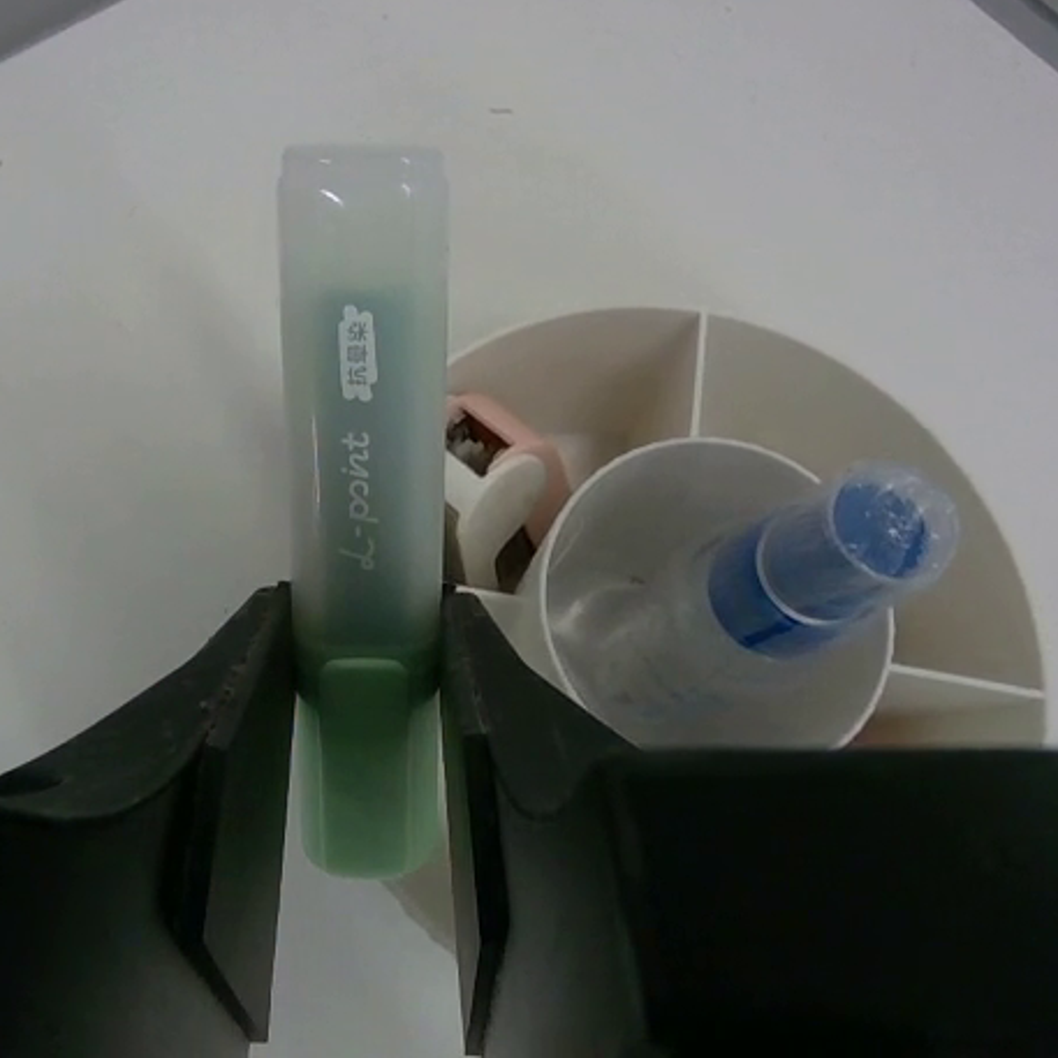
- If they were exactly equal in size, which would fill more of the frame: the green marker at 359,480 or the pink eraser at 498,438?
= the green marker
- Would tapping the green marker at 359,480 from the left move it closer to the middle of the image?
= yes
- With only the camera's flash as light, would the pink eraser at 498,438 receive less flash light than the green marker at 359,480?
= yes
